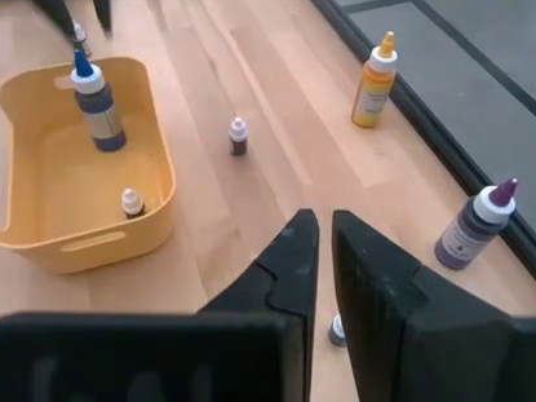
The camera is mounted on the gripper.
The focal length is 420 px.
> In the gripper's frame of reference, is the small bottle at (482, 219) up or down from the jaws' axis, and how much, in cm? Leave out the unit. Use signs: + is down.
9.8
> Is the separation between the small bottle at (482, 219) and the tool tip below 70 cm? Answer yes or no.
yes
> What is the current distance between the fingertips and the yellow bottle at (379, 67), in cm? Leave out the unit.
36.3
